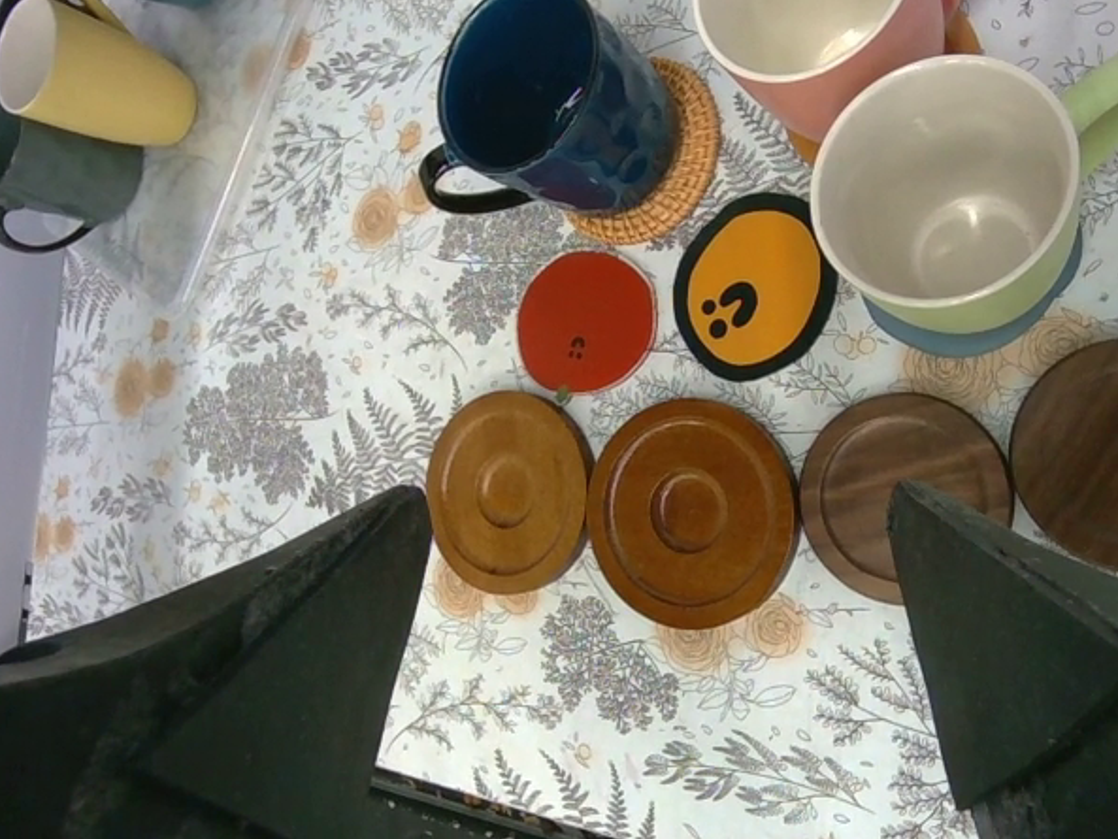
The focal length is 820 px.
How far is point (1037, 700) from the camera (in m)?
0.09
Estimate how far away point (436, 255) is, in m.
0.49
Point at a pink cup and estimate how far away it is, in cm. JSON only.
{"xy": [822, 10], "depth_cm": 35.1}
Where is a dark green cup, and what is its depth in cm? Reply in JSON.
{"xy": [46, 170], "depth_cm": 58.9}
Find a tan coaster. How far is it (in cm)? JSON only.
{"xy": [634, 227], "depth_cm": 42.3}
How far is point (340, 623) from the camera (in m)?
0.11
